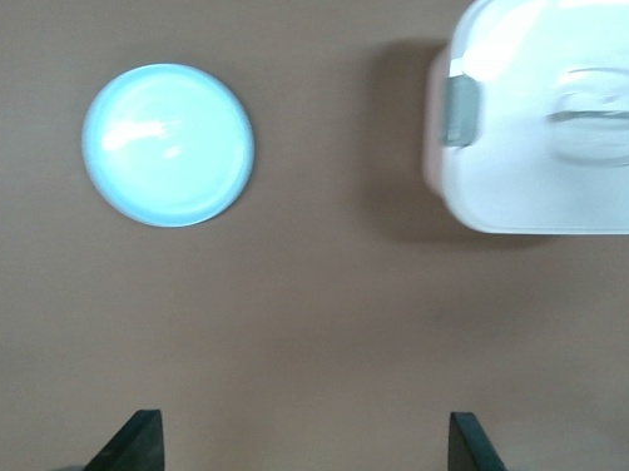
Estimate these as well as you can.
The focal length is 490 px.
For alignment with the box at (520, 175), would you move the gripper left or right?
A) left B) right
B
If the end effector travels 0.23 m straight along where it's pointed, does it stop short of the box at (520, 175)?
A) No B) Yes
B
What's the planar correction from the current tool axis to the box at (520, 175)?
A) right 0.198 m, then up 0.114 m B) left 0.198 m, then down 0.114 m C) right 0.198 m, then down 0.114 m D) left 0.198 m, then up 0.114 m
A
